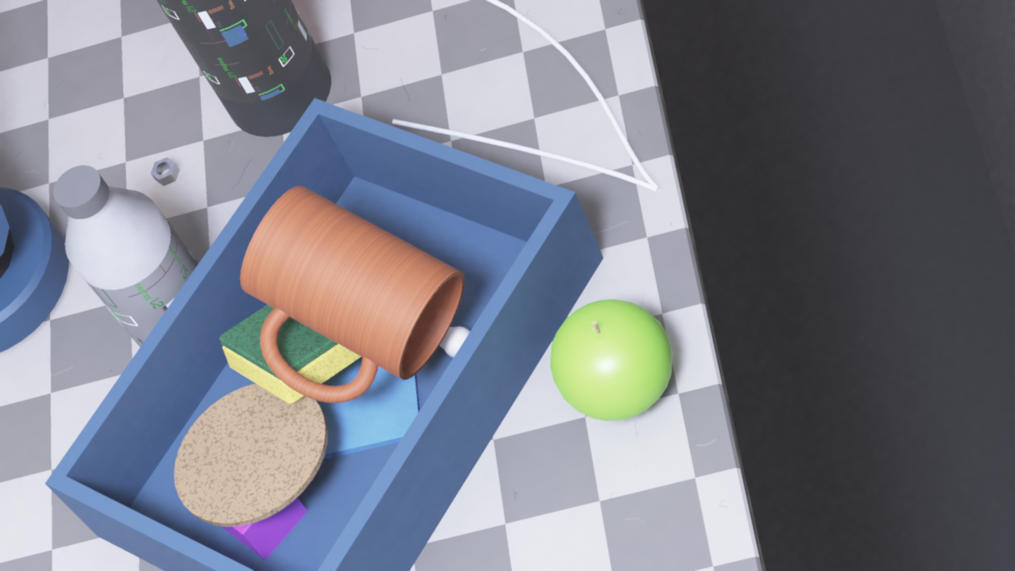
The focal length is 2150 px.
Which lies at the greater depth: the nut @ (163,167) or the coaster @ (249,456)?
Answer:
The nut
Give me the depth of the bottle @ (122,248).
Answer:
1.3 m
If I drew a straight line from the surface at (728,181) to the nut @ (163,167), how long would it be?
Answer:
0.8 m
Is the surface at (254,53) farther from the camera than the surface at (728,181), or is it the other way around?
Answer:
The surface at (728,181)
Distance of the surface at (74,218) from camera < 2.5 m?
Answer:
Yes
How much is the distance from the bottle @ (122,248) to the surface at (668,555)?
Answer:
0.4 m
